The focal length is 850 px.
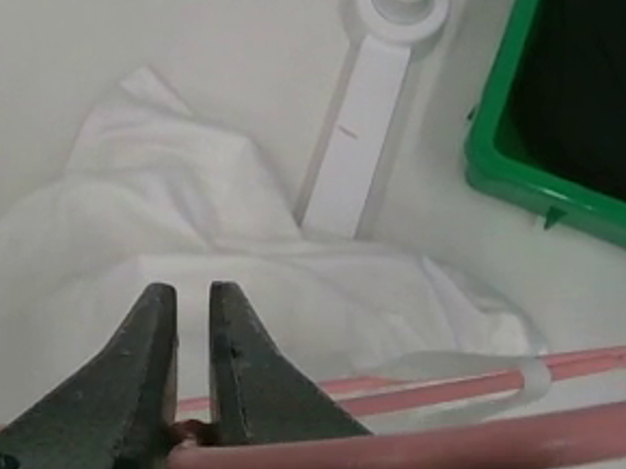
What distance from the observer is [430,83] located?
510mm

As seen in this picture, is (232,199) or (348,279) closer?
(348,279)

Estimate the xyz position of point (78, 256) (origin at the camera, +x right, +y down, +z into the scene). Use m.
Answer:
(-0.124, 0.011, 0.437)

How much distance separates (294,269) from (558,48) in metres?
0.18

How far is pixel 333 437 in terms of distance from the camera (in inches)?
3.36

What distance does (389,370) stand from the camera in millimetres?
429

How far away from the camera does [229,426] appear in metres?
0.09

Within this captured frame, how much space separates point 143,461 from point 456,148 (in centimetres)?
44.1

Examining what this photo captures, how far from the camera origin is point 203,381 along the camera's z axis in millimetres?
100

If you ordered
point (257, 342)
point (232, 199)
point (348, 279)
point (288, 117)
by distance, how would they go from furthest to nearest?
point (288, 117) → point (232, 199) → point (348, 279) → point (257, 342)

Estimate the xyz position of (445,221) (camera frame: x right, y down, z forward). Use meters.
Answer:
(0.073, -0.008, 0.488)

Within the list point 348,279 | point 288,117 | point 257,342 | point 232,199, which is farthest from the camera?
point 288,117

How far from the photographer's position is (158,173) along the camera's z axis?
1.468 feet

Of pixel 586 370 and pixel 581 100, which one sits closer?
pixel 581 100

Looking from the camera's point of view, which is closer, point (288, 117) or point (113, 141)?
point (113, 141)

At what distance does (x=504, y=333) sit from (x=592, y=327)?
61mm

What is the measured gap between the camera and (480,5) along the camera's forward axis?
528 mm

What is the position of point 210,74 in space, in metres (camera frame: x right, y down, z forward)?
(-0.061, -0.094, 0.492)

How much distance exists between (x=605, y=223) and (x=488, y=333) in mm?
81

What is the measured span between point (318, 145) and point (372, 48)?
64 millimetres

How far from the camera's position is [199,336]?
4.57 inches

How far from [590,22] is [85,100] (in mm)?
276

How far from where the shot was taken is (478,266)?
1.585ft
